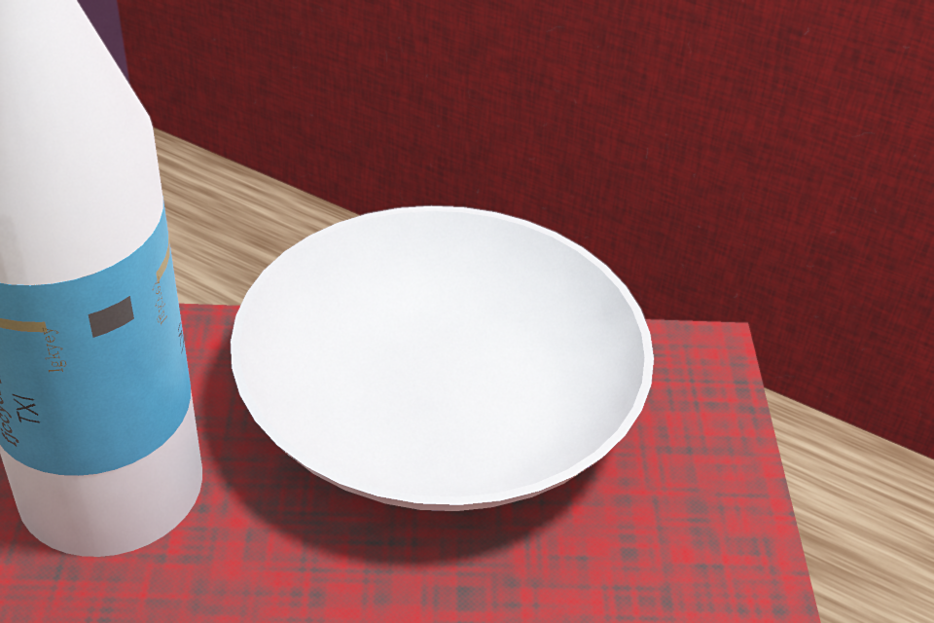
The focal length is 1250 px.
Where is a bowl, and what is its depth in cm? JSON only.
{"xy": [442, 357], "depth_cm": 46.0}
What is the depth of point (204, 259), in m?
0.50
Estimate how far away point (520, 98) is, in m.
0.90
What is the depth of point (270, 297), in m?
0.44
